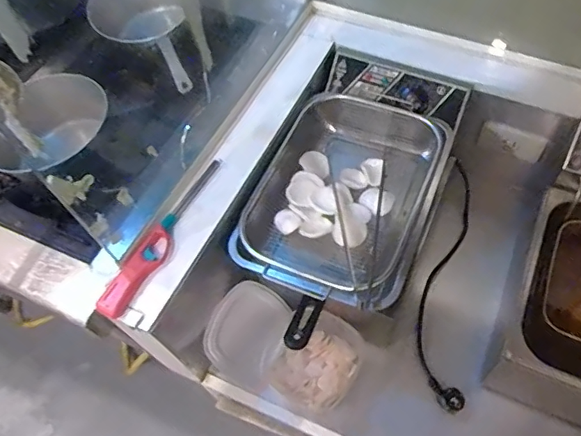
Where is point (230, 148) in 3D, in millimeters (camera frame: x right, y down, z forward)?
(-94, -110, 806)

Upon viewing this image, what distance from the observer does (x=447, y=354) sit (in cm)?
84.3

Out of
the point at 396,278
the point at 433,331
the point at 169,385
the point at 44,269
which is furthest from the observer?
the point at 169,385

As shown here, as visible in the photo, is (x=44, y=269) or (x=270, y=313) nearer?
(x=44, y=269)

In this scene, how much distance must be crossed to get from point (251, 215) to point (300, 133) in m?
0.17

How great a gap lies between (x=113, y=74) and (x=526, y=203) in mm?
811

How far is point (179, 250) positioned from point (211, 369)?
284mm

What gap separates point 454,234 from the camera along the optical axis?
95.4 centimetres

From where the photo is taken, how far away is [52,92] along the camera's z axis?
85.8cm

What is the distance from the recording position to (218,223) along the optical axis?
73.6cm

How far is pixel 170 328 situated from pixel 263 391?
18.7cm

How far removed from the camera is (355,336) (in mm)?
858

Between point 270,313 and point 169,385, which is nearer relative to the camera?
point 270,313

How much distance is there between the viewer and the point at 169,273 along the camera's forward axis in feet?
2.30

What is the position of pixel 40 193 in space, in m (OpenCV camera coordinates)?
(-0.409, -0.041, 0.865)

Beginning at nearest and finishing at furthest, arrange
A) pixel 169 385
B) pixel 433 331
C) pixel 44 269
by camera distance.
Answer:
1. pixel 44 269
2. pixel 433 331
3. pixel 169 385

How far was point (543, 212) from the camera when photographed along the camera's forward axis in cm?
79.9

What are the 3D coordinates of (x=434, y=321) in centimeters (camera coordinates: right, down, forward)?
(25.9, 18.6, 87.8)

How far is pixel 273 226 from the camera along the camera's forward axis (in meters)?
0.79

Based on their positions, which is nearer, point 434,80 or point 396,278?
point 396,278

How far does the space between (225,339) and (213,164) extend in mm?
298

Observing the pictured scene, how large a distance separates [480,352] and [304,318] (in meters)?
0.34

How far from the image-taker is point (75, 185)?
574mm
